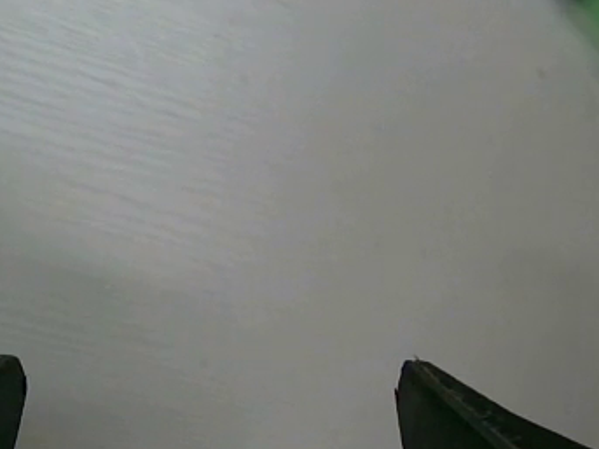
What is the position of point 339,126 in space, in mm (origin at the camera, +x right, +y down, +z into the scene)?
(17, -42, 311)

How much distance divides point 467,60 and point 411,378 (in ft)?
0.76

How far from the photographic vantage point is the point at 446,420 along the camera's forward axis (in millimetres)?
116

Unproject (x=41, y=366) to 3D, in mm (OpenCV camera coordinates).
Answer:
(-102, 56, 259)

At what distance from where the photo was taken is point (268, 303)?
30.0 cm

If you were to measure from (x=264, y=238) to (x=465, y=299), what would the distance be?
11.3 centimetres

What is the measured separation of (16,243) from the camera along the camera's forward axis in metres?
0.25

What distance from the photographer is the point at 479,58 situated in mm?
341

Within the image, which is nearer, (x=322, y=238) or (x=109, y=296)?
(x=109, y=296)

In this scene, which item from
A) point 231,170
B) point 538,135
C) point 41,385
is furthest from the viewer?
point 538,135

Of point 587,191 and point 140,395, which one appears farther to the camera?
point 587,191

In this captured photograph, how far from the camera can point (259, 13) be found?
11.50 inches

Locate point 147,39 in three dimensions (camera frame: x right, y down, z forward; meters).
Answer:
(-0.060, -0.072, 0.272)

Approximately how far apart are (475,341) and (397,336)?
0.05 m

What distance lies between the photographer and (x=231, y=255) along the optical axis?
29.2 cm

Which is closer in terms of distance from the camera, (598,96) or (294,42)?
(294,42)

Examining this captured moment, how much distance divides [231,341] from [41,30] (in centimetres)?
14.5

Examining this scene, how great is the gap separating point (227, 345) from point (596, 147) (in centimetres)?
22.2

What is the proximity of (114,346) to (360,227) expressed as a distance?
122mm

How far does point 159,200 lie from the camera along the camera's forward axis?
27.7cm

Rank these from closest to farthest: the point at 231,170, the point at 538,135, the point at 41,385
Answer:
the point at 41,385 → the point at 231,170 → the point at 538,135

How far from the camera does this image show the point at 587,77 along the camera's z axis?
37.1 cm

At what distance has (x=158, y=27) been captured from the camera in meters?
0.27
